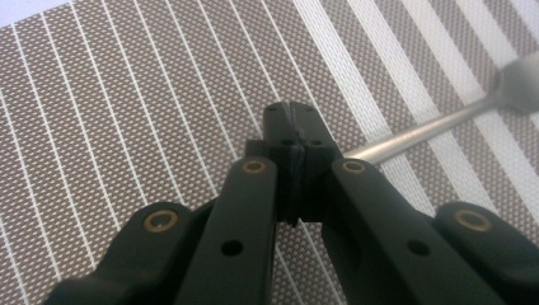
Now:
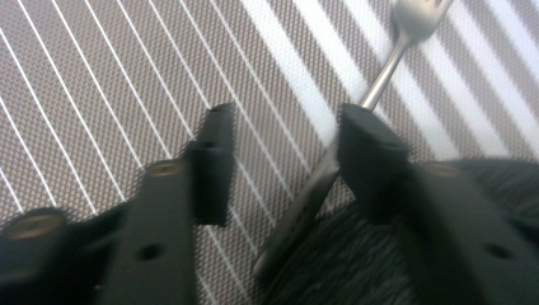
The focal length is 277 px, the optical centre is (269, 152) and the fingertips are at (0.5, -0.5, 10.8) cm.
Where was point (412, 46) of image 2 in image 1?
[514, 111]
